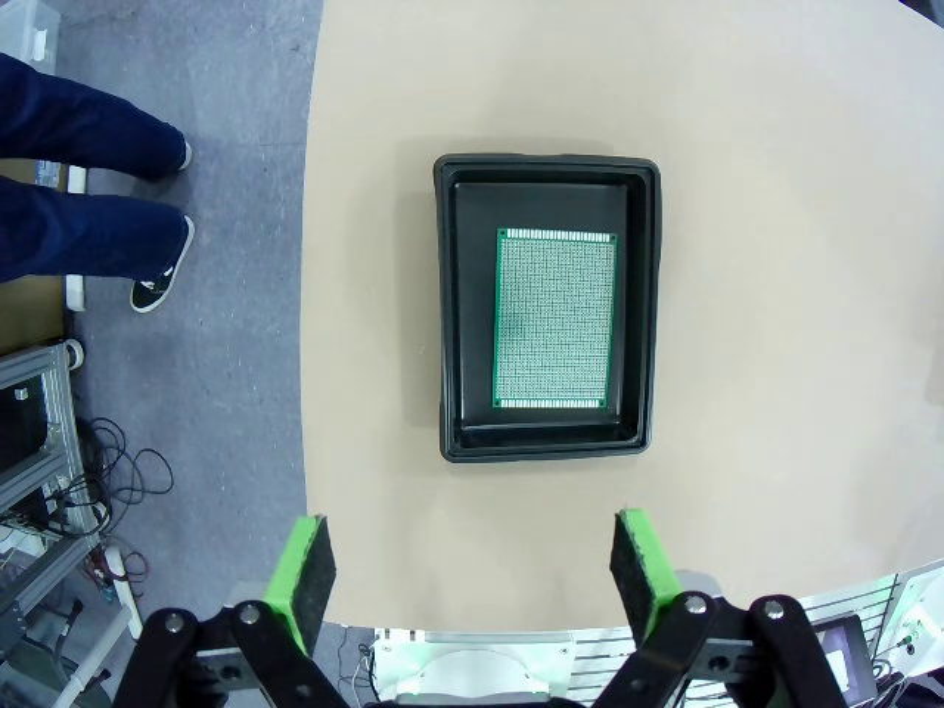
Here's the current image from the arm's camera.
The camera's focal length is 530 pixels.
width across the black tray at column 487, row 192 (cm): 13
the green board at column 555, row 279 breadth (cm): 8
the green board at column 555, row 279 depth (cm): 34
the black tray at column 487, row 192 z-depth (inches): 13
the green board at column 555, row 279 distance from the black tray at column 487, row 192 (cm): 7
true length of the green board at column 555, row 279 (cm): 12
